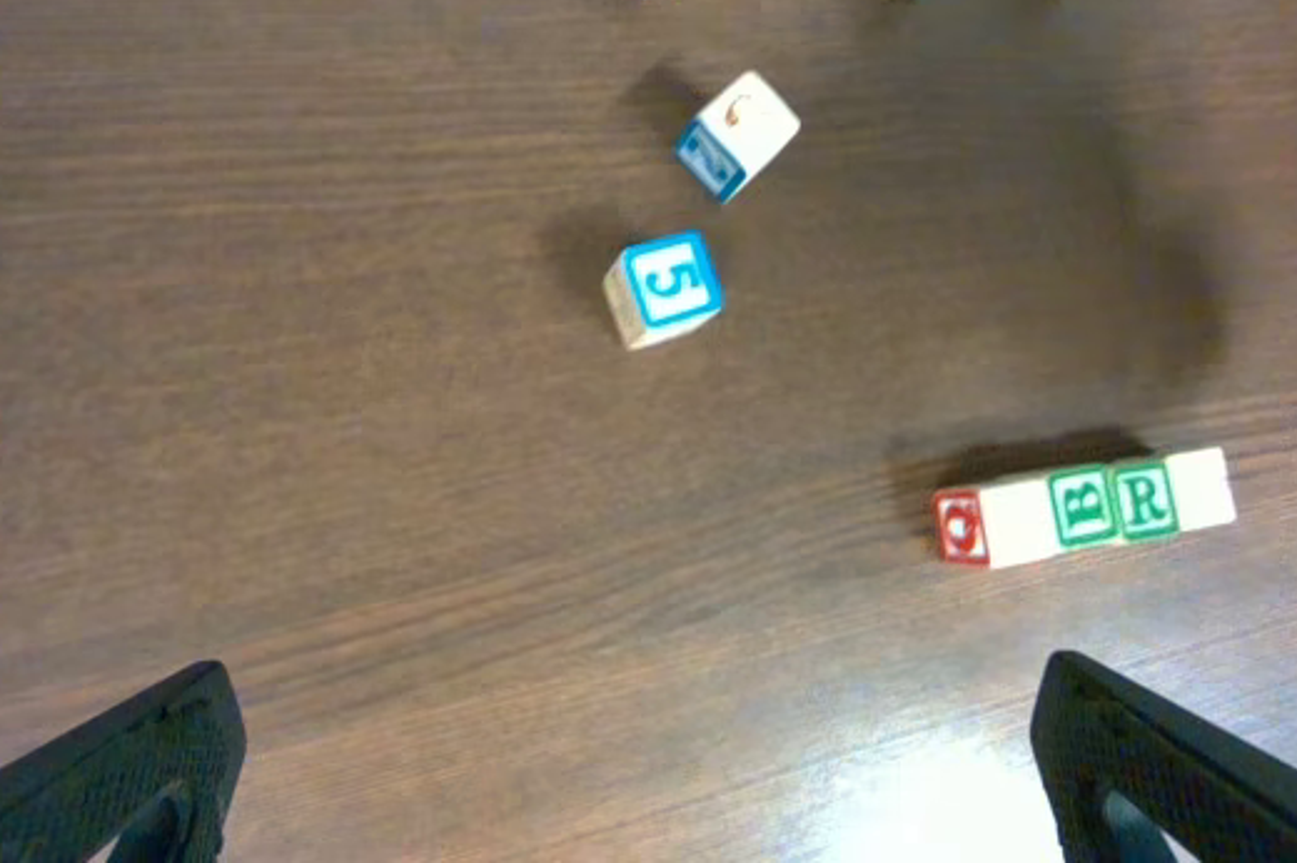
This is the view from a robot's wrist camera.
Input: Does the pale cube at (739, 135) surpass 0.086 m in width?
Output: no
Input: Checking: how far is the pale cube at (739, 135) from my camera right now (m)? Tell me briefly.
Output: I'd estimate 0.299 m.
